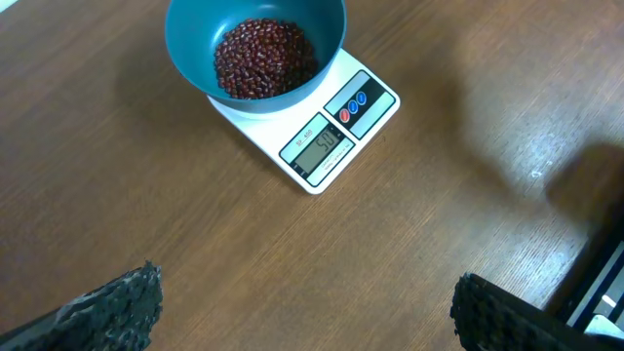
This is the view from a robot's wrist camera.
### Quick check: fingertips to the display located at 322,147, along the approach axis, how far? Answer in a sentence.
The fingertips would come level with the display located at 322,147 after a forward move of 25.6 centimetres.

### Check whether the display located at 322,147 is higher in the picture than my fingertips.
Yes.

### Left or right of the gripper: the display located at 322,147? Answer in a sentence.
With respect to the fingers, the display located at 322,147 is located on the right.

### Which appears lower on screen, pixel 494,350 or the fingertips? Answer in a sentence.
In the image, pixel 494,350 appears lower than the fingertips.

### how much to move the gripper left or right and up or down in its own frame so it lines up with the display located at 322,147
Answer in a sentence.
Aligning the claw with the display located at 322,147 in gripper coordinates takes 1.1 centimetres right and 5.3 centimetres down.

